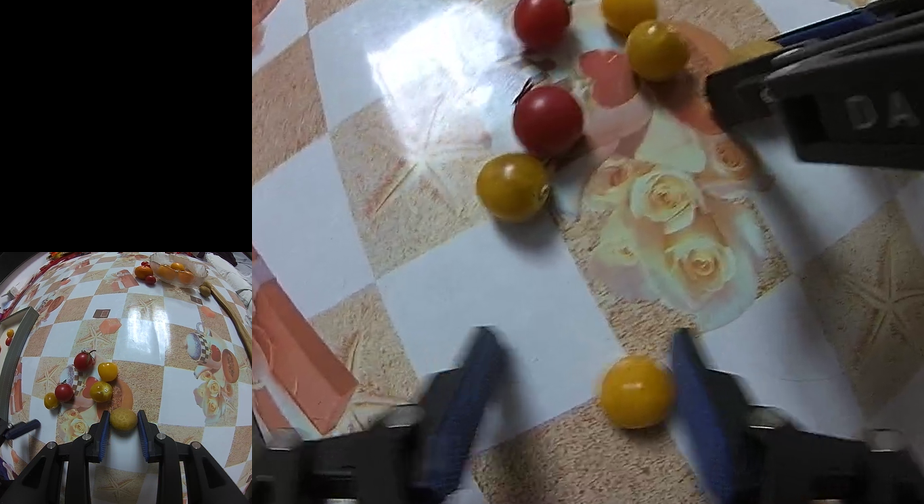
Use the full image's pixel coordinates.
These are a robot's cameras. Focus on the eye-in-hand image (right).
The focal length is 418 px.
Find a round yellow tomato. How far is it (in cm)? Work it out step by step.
Location: (637, 392)
Edge pixels: (598, 392), (675, 392)
Span in pixels = 675 - 598 = 77 px
Actual span ≈ 2.1 cm
Depth = focal length · actual span / span in pixels = 418 · 2.1 / 77 = 11.4 cm
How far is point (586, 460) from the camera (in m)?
0.116
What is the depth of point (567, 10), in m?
0.135
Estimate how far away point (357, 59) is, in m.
0.149
